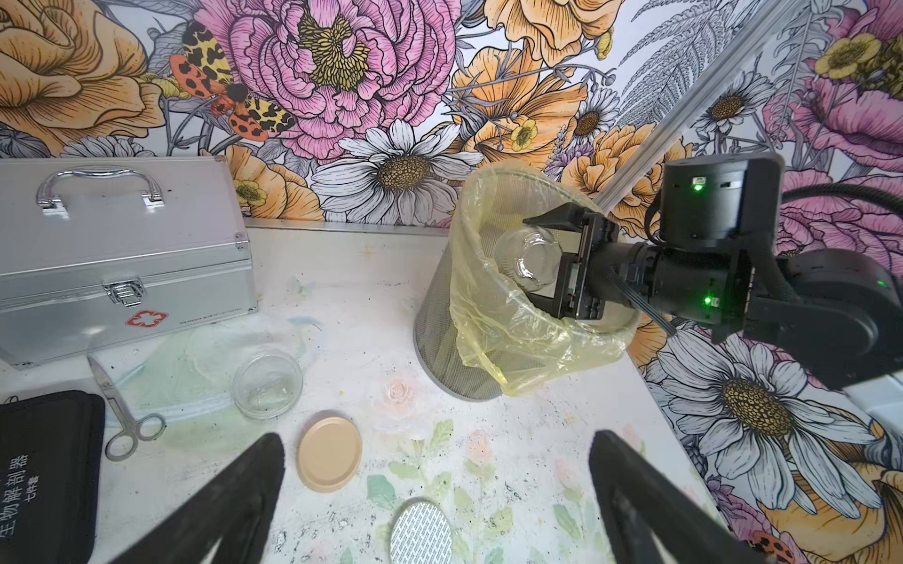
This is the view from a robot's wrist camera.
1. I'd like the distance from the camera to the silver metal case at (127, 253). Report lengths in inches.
around 13 inches
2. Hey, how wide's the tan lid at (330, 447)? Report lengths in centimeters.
around 8 centimeters
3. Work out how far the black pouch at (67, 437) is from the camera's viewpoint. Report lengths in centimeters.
around 33 centimeters
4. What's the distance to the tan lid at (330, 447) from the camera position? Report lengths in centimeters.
around 42 centimeters
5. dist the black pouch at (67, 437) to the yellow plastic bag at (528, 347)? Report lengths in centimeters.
around 48 centimeters
